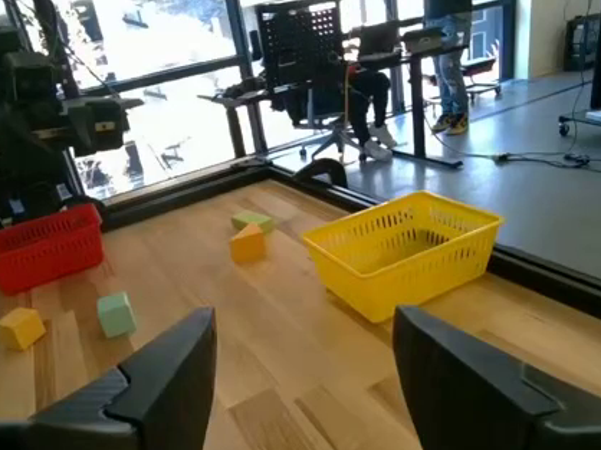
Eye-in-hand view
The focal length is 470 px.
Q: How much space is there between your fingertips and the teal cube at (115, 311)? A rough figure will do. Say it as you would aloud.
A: fifteen inches
